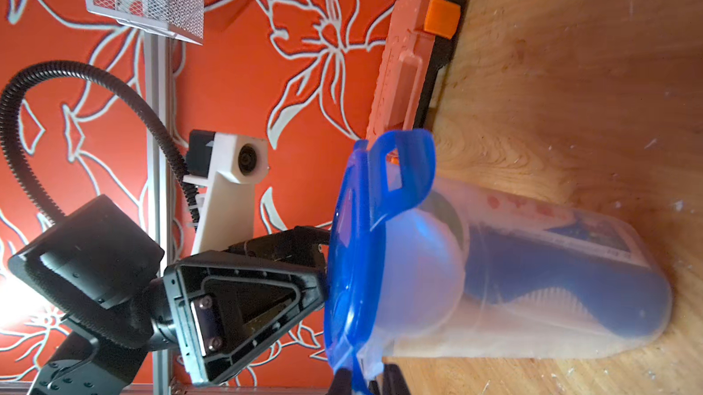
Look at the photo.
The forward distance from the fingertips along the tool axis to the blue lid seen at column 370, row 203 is 22mm.
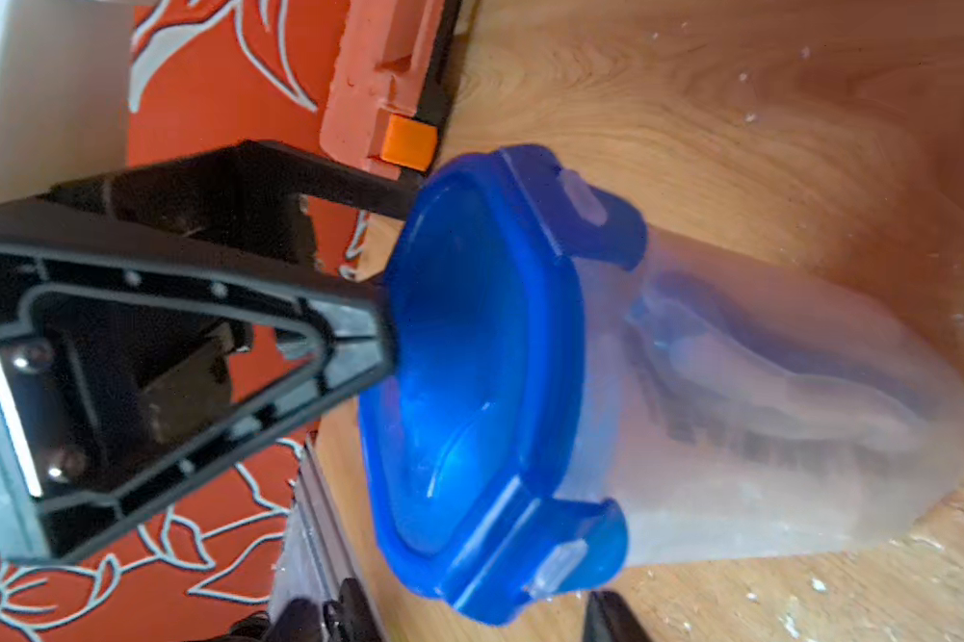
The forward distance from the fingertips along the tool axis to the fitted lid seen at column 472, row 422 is 34mm.
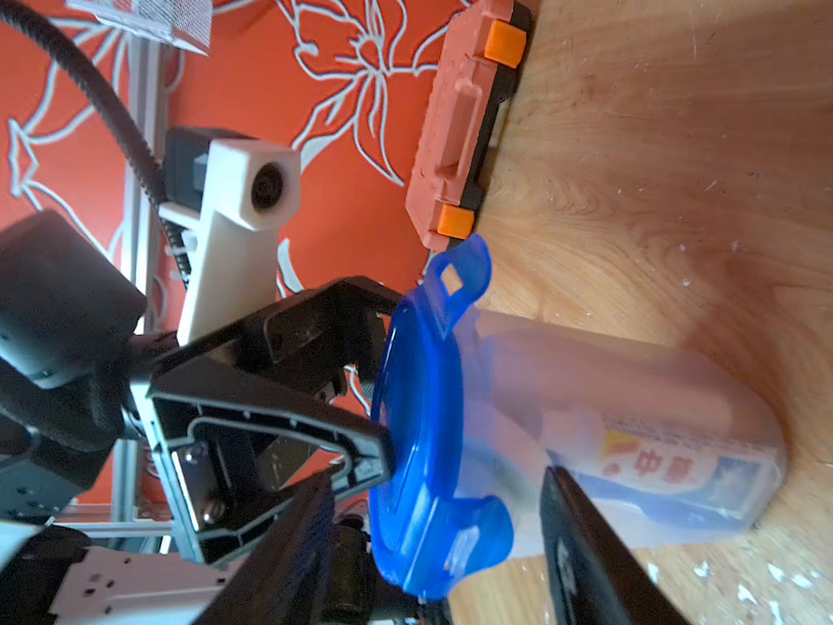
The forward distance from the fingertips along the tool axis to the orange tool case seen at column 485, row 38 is 416mm.
